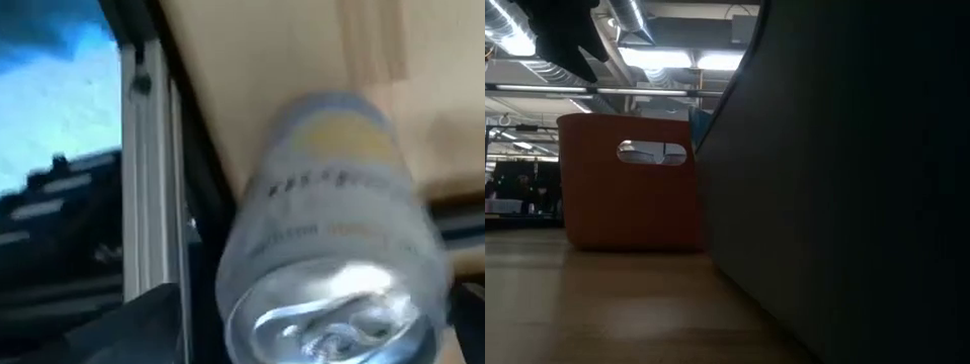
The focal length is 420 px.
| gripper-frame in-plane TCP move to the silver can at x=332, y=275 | Right 0.1 centimetres, up 0.8 centimetres |
